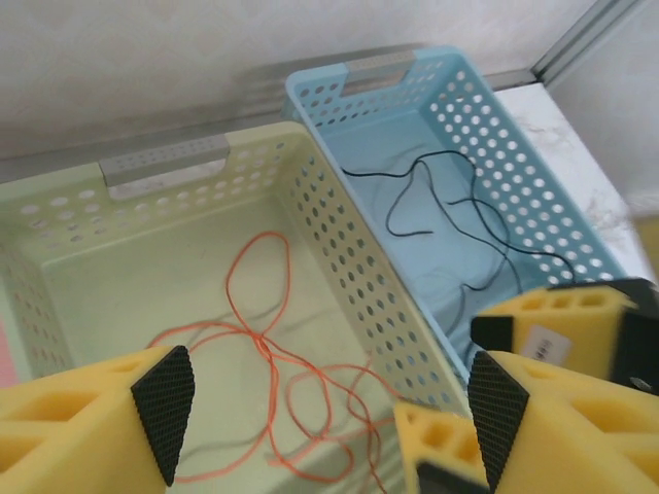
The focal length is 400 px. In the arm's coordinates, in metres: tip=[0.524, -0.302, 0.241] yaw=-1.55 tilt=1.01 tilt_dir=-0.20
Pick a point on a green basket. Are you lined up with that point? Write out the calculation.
Green basket: at (166, 166)
Where the gripper would land, going straight down: (230, 419)
Offset right in the image: about -0.067 m
Offset up in the image: about 0.142 m
Image right, in the arm's axes = (cos(yaw), sin(yaw)) = (cos(-1.55), sin(-1.55)) = (0.021, -1.000)
Image up, in the arm's axes = (-sin(yaw), cos(yaw)) = (1.000, 0.021)
Move = offset right * image right + offset up * image up = -0.067 * (0.021, -1.000) + 0.142 * (1.000, 0.021) = (0.141, 0.070) m
Goal = tip + move = (0.524, -0.302) + (0.141, 0.070) = (0.665, -0.232) m
Distance to move = sqrt(0.141^2 + 0.070^2) = 0.157 m
Lined up (within 0.02 m)? 0.157 >= 0.02, so no
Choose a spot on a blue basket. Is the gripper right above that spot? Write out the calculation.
Blue basket: at (412, 83)
Where the gripper would land, going straight down: (230, 419)
Offset right in the image: about 0.135 m
Offset up in the image: about 0.313 m
Image right, in the arm's axes = (cos(yaw), sin(yaw)) = (cos(-1.55), sin(-1.55)) = (0.021, -1.000)
Image up, in the arm's axes = (-sin(yaw), cos(yaw)) = (1.000, 0.021)
Move = offset right * image right + offset up * image up = 0.135 * (0.021, -1.000) + 0.313 * (1.000, 0.021) = (0.316, -0.128) m
Goal = tip + move = (0.524, -0.302) + (0.316, -0.128) = (0.840, -0.430) m
Distance to move = sqrt(0.316^2 + (-0.128)^2) = 0.341 m
Lined up (within 0.02 m)? 0.341 >= 0.02, so no
